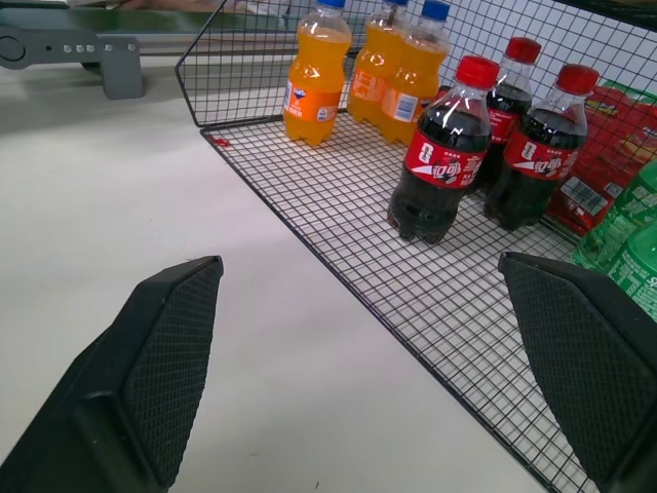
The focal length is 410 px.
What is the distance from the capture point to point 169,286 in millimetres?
75

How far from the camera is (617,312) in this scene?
67 millimetres

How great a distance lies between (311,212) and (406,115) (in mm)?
198

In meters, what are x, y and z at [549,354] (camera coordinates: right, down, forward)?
(0.045, 0.022, 0.081)

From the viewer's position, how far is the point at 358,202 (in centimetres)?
41.2

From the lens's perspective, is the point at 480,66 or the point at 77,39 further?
the point at 77,39

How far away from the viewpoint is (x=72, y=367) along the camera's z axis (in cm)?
6.2

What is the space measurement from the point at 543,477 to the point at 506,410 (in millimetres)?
41

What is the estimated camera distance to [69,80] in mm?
488

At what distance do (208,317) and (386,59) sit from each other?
0.480m

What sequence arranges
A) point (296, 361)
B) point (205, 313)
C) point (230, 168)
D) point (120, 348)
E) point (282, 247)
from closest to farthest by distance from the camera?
1. point (120, 348)
2. point (205, 313)
3. point (296, 361)
4. point (282, 247)
5. point (230, 168)

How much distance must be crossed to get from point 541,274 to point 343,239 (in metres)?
0.280

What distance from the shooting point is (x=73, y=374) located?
60 mm

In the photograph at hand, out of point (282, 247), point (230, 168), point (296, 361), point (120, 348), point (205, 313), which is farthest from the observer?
point (230, 168)

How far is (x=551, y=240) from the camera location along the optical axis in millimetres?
430

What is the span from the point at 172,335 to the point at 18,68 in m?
0.472

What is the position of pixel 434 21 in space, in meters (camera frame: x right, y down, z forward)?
(0.120, -0.245, 0.439)

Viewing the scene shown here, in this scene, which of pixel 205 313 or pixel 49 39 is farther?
pixel 49 39

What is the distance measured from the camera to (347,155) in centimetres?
47.9

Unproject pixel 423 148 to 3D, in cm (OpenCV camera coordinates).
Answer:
(8.0, -7.9, 32.9)

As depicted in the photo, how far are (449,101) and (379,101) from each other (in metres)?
0.221

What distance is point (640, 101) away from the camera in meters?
0.398

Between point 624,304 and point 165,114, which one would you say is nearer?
point 624,304
